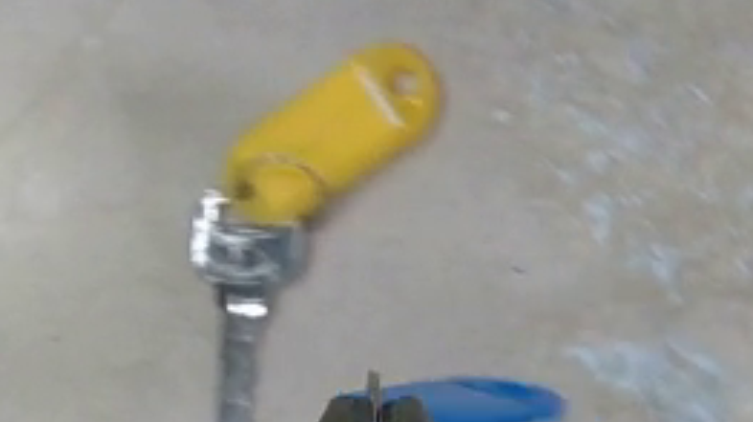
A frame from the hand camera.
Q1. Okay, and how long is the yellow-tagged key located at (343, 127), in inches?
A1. 1.9 in.

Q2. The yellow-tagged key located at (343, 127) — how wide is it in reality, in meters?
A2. I'd say 0.022 m.

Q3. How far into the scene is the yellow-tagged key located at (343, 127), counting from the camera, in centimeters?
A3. 23.0 cm.

